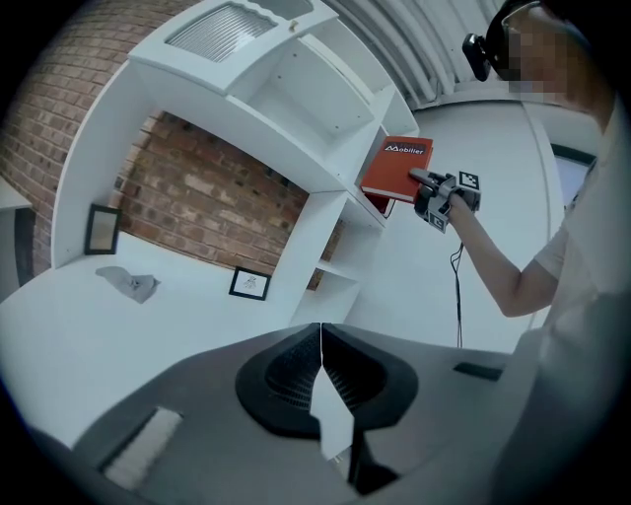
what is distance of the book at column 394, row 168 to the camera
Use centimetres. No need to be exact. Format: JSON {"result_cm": 39}
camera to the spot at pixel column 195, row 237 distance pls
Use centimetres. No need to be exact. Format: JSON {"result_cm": 48}
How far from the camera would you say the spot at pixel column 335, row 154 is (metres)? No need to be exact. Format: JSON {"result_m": 0.54}
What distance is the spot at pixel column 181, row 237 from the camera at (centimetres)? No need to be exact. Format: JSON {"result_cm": 45}
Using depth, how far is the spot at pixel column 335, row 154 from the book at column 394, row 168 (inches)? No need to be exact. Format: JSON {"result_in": 10}
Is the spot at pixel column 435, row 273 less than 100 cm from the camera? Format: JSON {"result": true}
